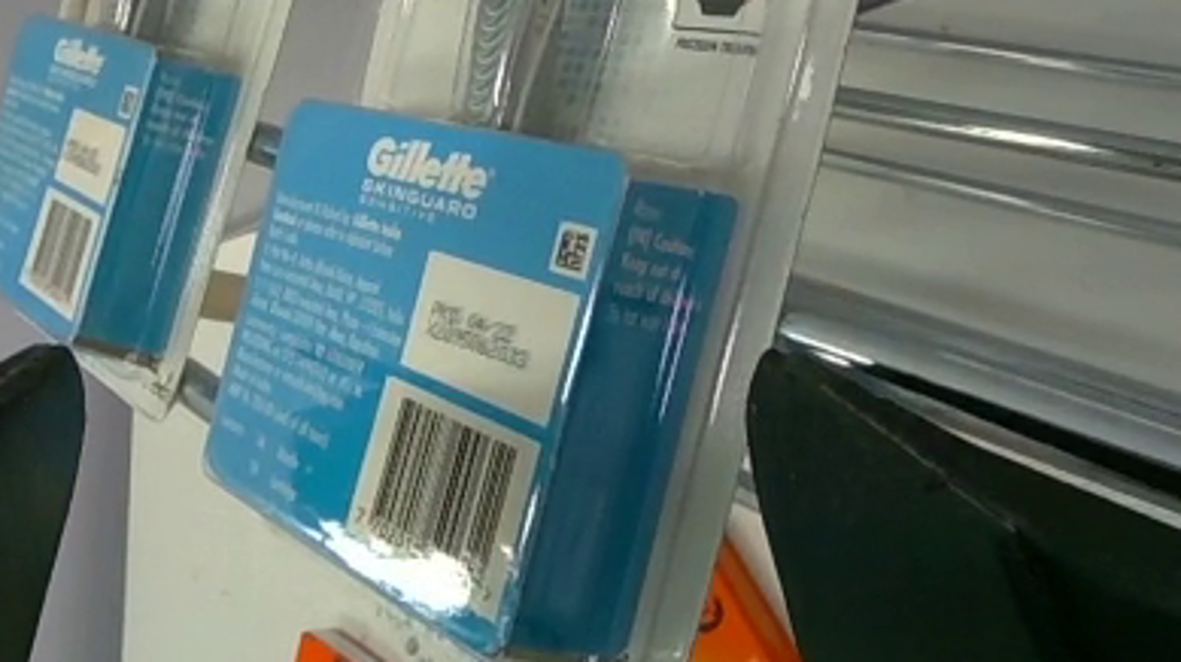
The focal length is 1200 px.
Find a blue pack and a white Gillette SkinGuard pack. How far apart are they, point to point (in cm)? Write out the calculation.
Blue pack: pixel (472, 317), depth ≈ 17.8 cm
White Gillette SkinGuard pack: pixel (526, 256), depth ≈ 17.3 cm
Difference across the image ≈ 1.2 cm
Depth difference = 17.8 - 17.3 = 0.5 cm
Straight-line distance = sqrt(difference across the image^2 + depth difference^2) = sqrt(1.2^2 + 0.5^2) = 1.3 cm
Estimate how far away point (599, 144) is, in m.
0.192
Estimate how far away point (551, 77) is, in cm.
20.0
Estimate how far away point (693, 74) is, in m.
0.183
